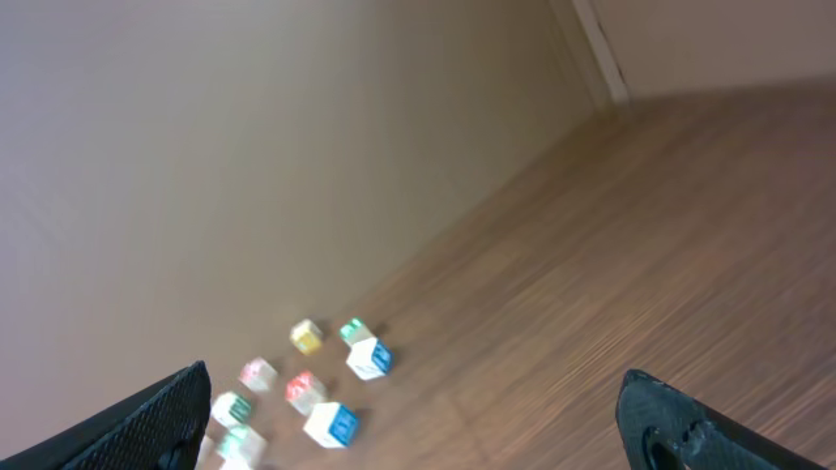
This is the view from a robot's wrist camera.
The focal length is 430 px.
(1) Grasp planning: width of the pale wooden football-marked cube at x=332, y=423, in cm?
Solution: Around 4.5 cm.
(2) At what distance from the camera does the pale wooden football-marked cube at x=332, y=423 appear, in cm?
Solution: Around 39.5 cm.
